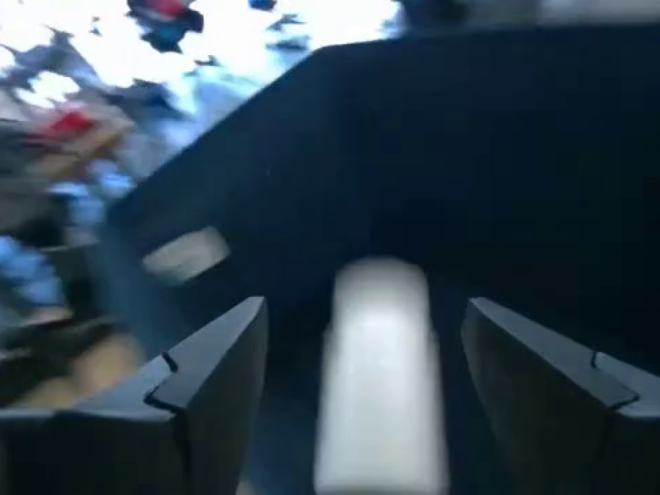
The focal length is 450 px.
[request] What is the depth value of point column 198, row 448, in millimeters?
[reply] 64 mm
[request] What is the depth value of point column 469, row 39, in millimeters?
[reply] 315 mm
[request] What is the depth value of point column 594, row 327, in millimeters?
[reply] 374 mm
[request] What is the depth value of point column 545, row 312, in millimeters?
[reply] 407 mm
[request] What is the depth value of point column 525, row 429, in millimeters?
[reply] 80 mm
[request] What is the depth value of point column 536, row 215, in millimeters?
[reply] 356 mm
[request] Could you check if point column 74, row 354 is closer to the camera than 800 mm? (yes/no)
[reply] yes
